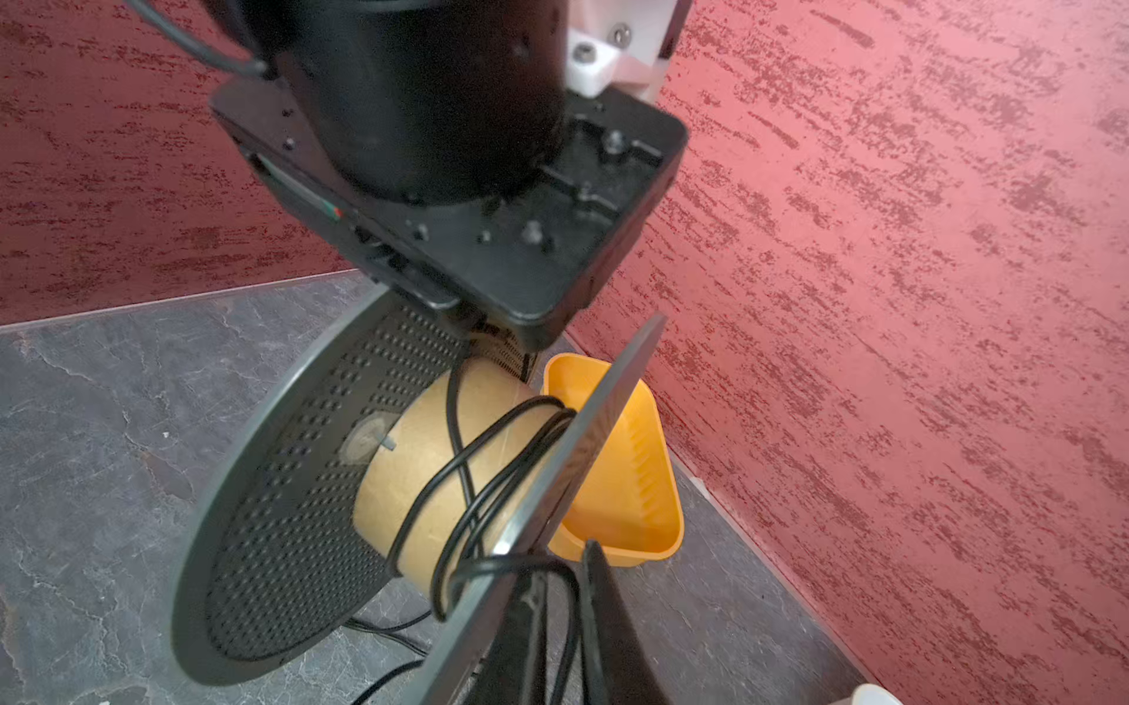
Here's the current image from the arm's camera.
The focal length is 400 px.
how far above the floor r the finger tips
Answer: approximately 32.3 centimeters
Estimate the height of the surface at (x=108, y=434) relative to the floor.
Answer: approximately 0.0 centimeters
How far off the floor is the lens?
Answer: approximately 41.7 centimeters
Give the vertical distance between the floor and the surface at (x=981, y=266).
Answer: approximately 37.8 centimeters
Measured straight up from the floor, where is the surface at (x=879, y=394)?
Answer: approximately 24.5 centimeters
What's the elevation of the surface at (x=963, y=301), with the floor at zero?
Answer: approximately 35.0 centimeters
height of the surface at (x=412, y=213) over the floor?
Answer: approximately 37.2 centimeters
